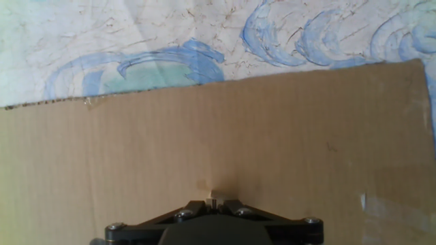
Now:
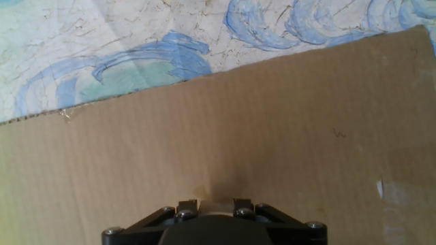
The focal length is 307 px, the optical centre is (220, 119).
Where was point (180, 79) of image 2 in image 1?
[195, 83]
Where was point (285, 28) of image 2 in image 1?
[295, 48]
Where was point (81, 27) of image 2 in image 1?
[111, 25]
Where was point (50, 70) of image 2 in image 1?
[80, 61]
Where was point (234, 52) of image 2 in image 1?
[246, 64]
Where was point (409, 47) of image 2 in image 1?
[404, 78]
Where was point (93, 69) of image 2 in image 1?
[118, 64]
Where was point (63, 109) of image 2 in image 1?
[88, 97]
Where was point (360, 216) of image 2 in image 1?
[342, 224]
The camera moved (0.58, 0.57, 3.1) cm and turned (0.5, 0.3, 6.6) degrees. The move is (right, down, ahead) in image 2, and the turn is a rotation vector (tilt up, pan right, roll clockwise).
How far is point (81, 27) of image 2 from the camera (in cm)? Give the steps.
Same point in image 1: (111, 25)
Lens distortion: small
Without the rotation = (111, 25) rotated by (-0.5, -0.3, -6.6) degrees = (100, 41)
Parallax in x = 100 − 81 = 19 px
Pixels from centre = 100 − 220 = -120 px
Depth = (focal length × move right − pixels from centre × move ahead) ÷ parallax = (307 × 0.58 − (-120) × 3.1) ÷ 19 = (178.06 − (-372)) ÷ 19 = 550.06 ÷ 19 = 29.0 cm
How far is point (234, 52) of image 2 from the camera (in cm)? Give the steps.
Same point in image 1: (246, 64)
Lens distortion: small
Without the rotation = (246, 64) rotated by (-0.5, -0.3, -6.6) degrees = (238, 64)
Parallax in y = 64 − 52 = 12 px
Pixels from centre = 64 − 119 = -55 px
Depth = (focal length × move down − pixels from centre × move ahead) ÷ parallax = (307 × 0.57 − (-55) × 3.1) ÷ 12 = (174.99 − (-170.5)) ÷ 12 = 345.49 ÷ 12 = 28.8 cm
